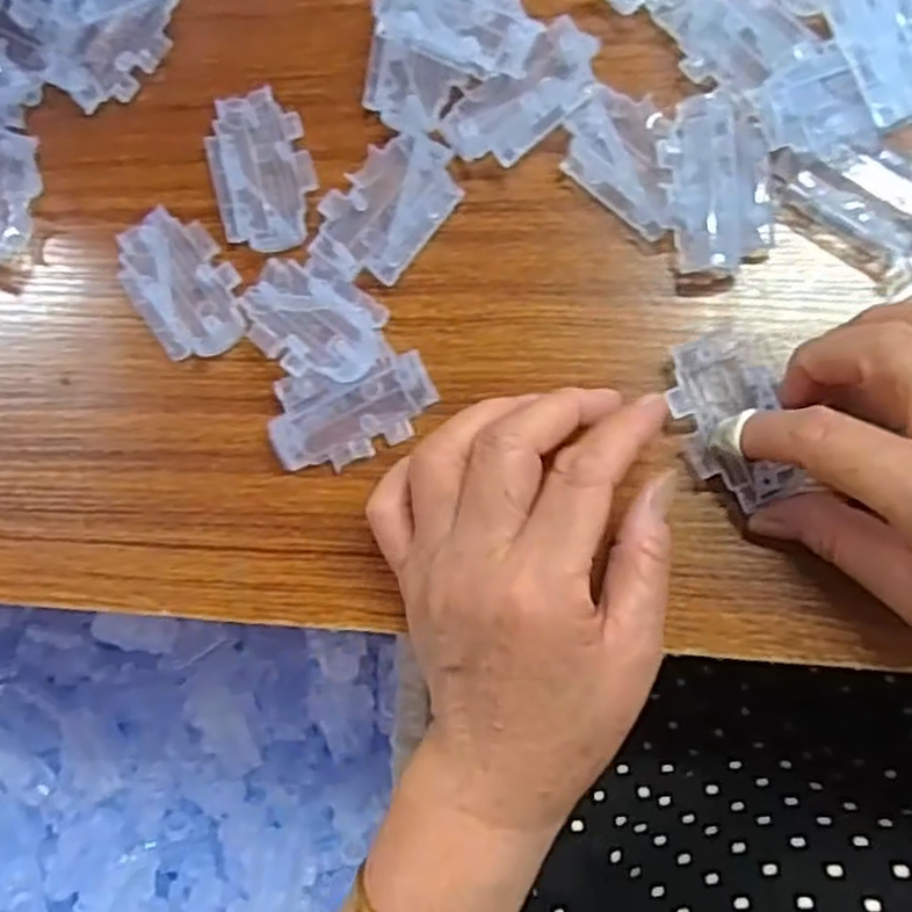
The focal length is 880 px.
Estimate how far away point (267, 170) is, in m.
0.38
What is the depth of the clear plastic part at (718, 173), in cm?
34.3
